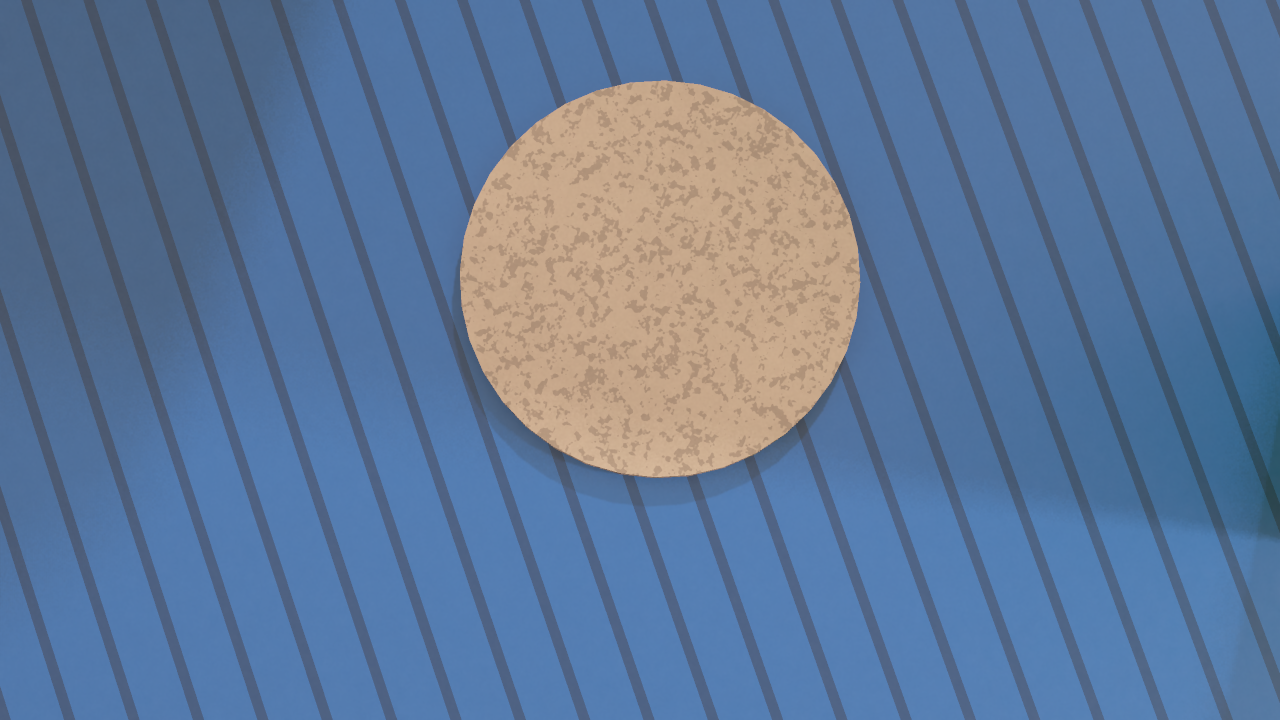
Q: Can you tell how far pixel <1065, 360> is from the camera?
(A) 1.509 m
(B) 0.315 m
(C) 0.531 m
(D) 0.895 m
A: C
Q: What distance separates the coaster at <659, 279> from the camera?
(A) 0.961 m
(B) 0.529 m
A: B
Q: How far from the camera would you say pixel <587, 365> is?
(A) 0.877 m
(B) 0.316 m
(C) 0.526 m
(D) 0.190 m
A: C
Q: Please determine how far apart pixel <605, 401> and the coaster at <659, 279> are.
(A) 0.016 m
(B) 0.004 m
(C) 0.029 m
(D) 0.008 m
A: C
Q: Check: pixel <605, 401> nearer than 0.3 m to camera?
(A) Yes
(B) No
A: B
